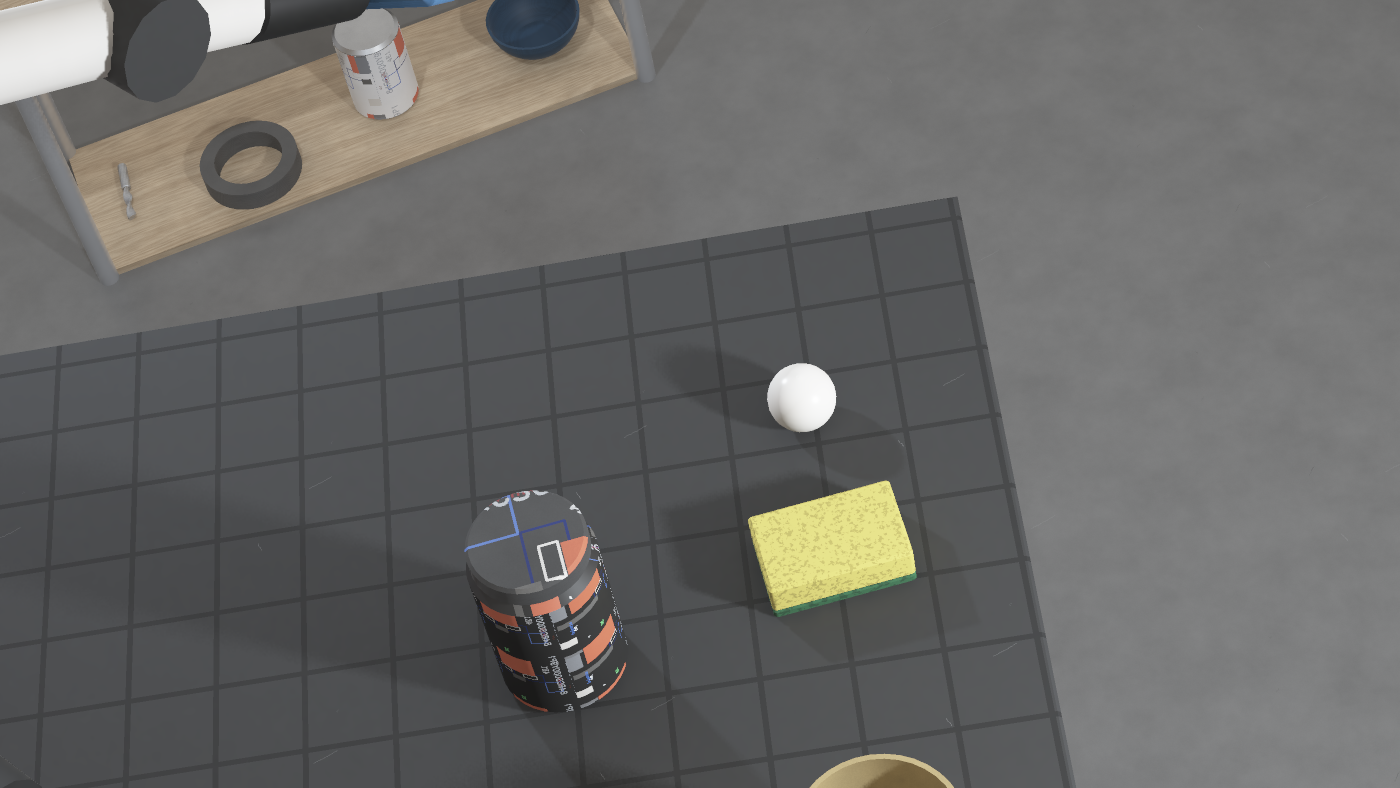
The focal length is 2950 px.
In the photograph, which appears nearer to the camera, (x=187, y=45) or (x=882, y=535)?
(x=187, y=45)

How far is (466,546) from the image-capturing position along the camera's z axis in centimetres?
162.5

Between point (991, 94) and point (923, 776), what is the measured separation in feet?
5.607

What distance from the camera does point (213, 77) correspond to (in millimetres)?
3346

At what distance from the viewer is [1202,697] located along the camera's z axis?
2678 millimetres

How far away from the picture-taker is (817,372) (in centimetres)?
177.7

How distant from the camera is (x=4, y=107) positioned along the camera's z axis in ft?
11.039

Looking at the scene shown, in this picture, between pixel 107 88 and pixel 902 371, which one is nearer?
pixel 902 371

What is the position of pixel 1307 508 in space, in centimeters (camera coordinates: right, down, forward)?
(57.4, 10.8, 278.5)

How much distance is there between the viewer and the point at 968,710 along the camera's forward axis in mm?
1663

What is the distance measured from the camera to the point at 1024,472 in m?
2.857

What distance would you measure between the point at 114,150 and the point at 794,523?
175.0 cm

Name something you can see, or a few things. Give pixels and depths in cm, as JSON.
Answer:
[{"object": "sponge", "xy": [832, 548], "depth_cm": 170.8}]

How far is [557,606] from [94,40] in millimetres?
449

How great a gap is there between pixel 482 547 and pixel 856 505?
23.5 centimetres

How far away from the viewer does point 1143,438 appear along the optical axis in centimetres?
286.1

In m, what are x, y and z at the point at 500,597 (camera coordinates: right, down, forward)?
(-0.109, 0.111, 1.610)
